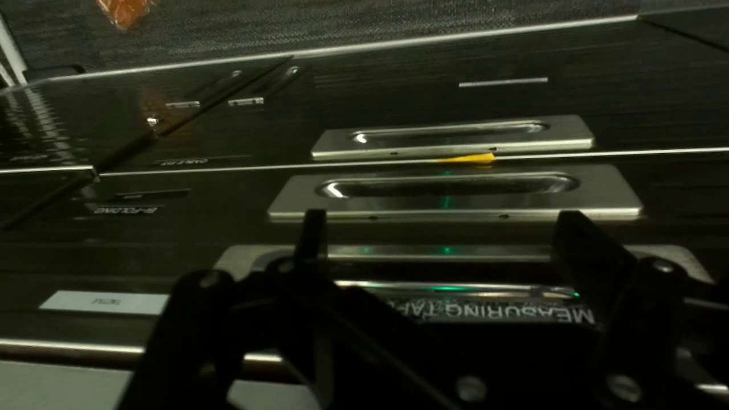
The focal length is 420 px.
Input: Please determine how far apart the spot at pixel x=310, y=39 and the spot at pixel x=117, y=55 are. I need it in millimeters. Leave out the unit.
Output: 538
Input: Find the depth of the spot at pixel x=50, y=356. I need it in millimeters. Leave out the unit.
Output: 182
Input: Report the depth value at the spot at pixel x=135, y=18. I need it in millimeters. Leave out the unit.
Output: 1067
Input: How far is the spot at pixel x=117, y=55 from where the picture was taken (millimeters)? Leave out the unit.
Output: 1126
Input: At what distance from the camera does the spot at pixel x=299, y=43 appear (millimeters)? Leave out the unit.
Output: 1045
Input: What's the depth of the spot at pixel x=320, y=41 in this frame (millimeters)? Leave out the unit.
Output: 1035
Input: I want to know how far the spot at pixel x=310, y=39 is from the camera. I need it in millimeters. Leave out the unit.
Output: 1035
